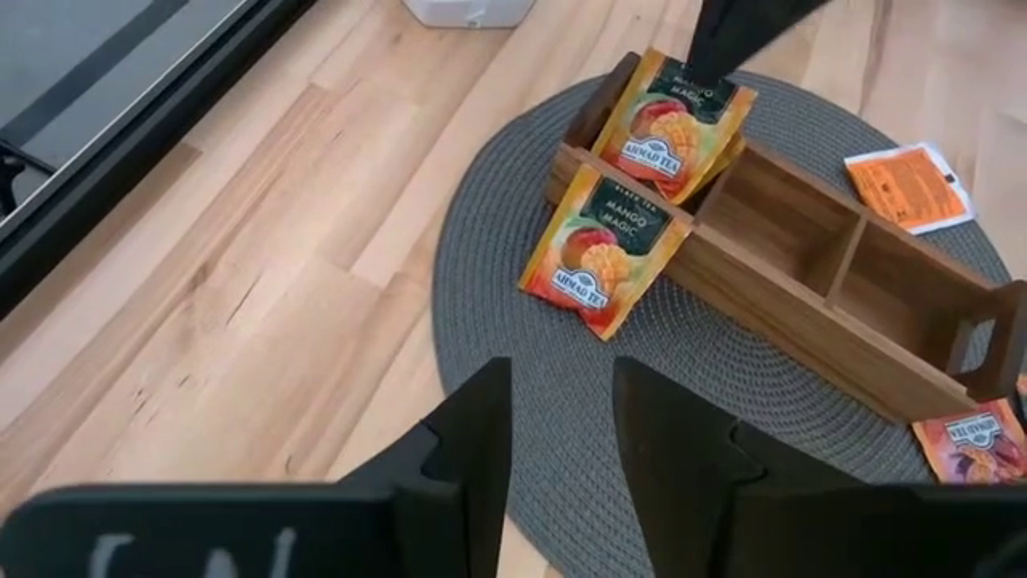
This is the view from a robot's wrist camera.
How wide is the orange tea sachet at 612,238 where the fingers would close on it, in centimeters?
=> About 6.3 centimeters.
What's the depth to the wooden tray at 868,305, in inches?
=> About 12.1 inches.
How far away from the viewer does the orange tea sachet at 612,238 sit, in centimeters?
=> About 27.7 centimeters.
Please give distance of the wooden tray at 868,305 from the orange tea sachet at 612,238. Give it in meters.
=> About 0.166 meters.
